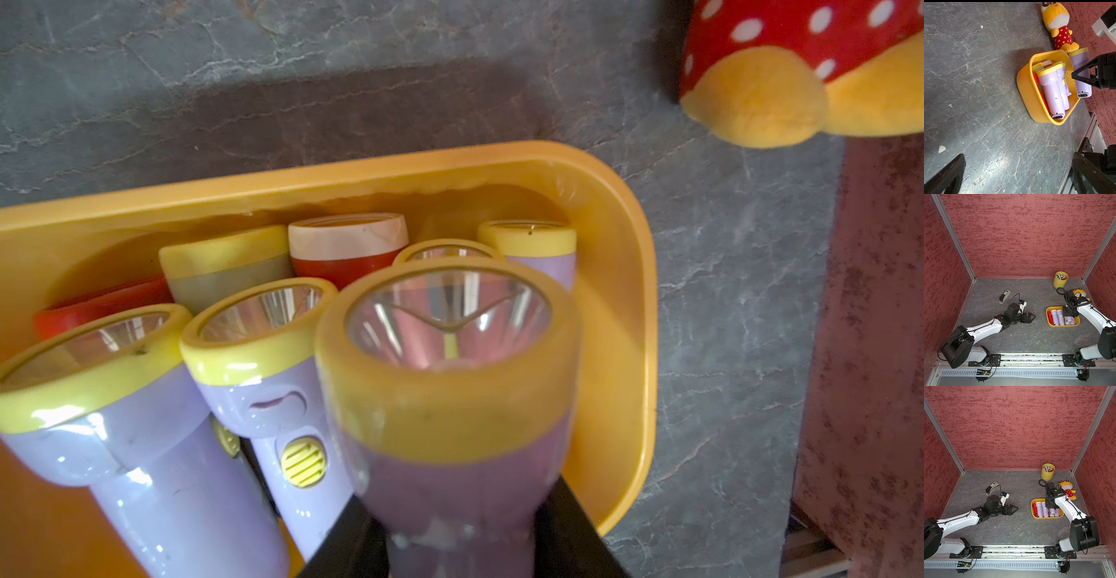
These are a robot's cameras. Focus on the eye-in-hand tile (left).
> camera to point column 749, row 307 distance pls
About 8.5 inches.
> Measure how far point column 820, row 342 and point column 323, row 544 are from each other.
About 15.8 inches.
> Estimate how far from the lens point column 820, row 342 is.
About 10.9 inches.
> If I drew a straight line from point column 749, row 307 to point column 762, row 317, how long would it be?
About 0.5 inches.
